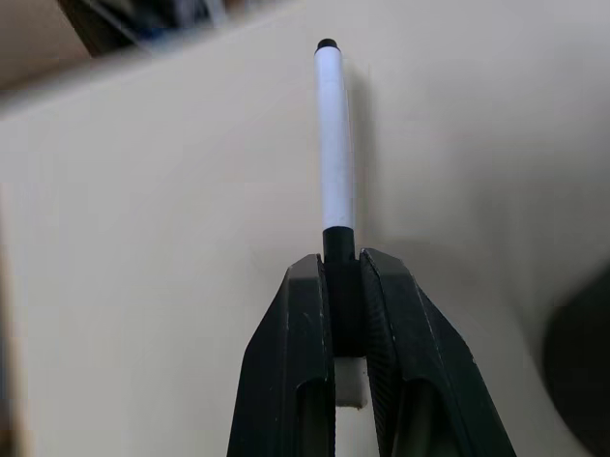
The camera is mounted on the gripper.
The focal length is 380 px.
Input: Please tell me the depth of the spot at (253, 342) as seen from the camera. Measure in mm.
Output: About 70 millimeters
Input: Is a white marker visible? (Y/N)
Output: Y
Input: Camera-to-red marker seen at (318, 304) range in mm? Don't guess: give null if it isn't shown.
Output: null
